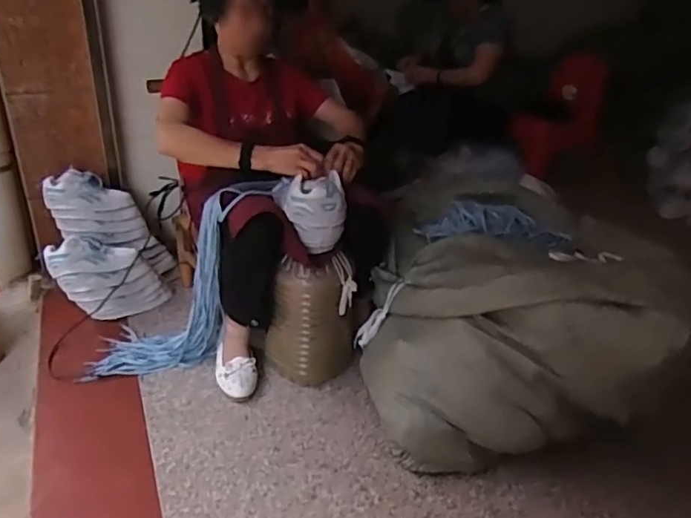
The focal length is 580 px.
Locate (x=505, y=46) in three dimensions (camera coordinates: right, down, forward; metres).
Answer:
(0.714, -0.951, 2.547)

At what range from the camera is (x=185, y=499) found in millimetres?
1090

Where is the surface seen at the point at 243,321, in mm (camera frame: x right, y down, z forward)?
(-234, 145, 1339)

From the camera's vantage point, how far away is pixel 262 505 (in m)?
1.088

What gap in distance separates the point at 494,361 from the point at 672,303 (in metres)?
0.330

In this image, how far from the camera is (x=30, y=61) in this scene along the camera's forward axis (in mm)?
1475

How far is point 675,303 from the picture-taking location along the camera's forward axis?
1016 millimetres

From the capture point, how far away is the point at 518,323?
1.050m

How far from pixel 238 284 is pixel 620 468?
0.902 meters

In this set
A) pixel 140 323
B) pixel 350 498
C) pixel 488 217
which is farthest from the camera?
pixel 140 323

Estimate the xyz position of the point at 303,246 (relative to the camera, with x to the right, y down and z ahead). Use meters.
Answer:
(-0.087, -0.027, 1.210)

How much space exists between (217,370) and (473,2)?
64.88 inches

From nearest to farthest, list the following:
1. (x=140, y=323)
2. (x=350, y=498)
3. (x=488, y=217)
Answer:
1. (x=350, y=498)
2. (x=488, y=217)
3. (x=140, y=323)

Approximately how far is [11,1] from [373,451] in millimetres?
1330

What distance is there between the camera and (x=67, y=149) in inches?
63.15

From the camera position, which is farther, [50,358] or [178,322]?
[178,322]

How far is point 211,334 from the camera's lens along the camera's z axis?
1.410 metres

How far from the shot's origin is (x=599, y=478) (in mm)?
1161

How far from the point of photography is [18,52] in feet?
4.782

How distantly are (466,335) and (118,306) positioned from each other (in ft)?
3.039

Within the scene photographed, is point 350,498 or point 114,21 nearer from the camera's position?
point 350,498

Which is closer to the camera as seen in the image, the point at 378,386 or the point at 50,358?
the point at 378,386

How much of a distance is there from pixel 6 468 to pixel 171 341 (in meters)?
0.426
